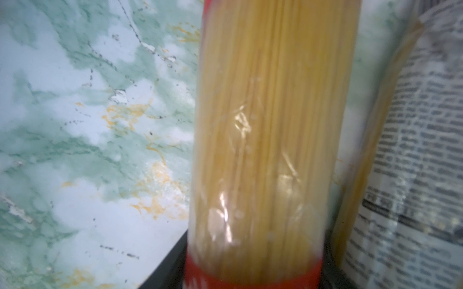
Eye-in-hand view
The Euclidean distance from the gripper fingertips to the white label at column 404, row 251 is 74mm.
